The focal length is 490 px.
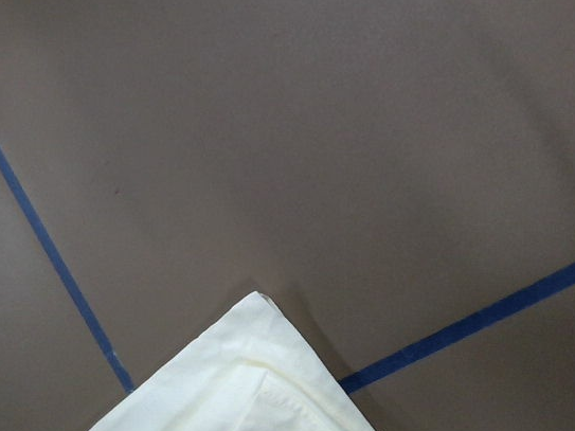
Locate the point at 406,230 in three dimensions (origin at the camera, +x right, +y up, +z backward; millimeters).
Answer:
(68, -8, -283)

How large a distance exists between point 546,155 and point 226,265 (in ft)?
0.641

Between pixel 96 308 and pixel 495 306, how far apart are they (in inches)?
10.41

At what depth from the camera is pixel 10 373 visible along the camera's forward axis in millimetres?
383

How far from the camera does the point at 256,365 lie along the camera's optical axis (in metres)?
0.310

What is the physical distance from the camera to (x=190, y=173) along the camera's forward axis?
1.049 feet

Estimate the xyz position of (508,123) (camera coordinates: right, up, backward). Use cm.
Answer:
(11.7, 4.9, -26.2)

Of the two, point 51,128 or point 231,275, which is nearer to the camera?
point 231,275

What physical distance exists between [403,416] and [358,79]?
0.199 m

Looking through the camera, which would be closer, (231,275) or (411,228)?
(411,228)

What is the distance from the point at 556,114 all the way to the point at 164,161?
0.231m

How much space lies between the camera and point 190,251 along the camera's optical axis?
0.325 meters

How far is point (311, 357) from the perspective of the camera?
0.997 ft

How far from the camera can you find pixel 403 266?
285 mm

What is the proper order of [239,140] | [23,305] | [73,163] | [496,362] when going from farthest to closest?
[23,305]
[73,163]
[239,140]
[496,362]

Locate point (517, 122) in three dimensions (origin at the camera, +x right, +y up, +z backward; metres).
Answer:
(0.120, 0.049, -0.261)

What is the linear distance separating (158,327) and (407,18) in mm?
252

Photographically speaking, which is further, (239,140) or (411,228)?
(239,140)

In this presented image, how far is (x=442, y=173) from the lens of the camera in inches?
10.79

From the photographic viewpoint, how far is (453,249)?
27.6cm

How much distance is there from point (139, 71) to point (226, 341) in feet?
0.616

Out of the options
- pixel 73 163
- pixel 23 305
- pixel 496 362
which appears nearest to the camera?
pixel 496 362

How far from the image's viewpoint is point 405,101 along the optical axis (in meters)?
0.276
